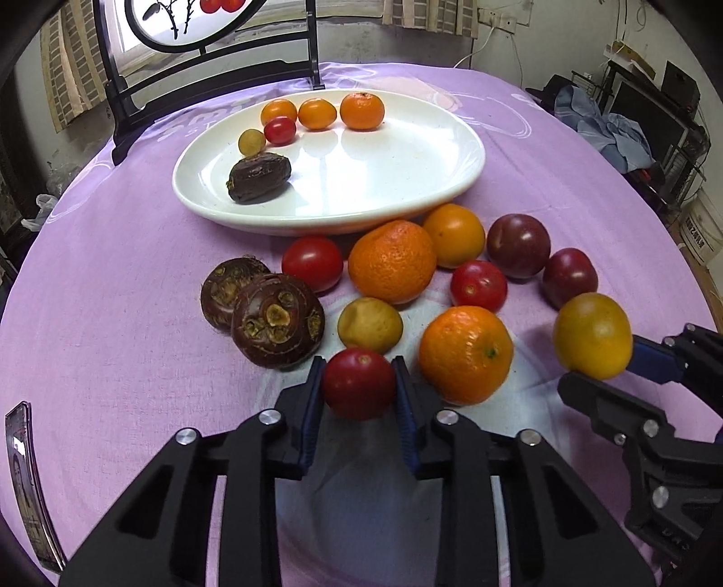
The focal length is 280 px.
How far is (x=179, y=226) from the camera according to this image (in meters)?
0.18

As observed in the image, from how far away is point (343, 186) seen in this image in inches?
7.49

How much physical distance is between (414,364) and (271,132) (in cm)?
23.0

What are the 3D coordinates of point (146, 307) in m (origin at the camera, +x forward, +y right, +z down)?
(0.142, -0.136, 0.007)

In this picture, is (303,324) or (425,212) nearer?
(303,324)

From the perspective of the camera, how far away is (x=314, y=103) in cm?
22.4

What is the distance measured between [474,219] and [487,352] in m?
0.08

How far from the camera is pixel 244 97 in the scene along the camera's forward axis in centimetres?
33.7

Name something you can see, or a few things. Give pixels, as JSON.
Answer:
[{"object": "white plate", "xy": [457, 181]}]

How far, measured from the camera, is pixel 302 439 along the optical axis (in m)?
0.07

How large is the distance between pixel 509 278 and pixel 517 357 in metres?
0.05

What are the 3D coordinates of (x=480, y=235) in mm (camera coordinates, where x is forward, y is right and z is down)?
(141, 68, -34)

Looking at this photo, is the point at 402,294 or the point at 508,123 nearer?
the point at 402,294

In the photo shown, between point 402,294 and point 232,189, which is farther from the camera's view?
point 232,189

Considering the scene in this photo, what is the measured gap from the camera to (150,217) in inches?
7.39

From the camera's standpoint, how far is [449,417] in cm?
7.7

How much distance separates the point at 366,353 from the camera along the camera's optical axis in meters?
0.10

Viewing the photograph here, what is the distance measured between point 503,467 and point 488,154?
277mm
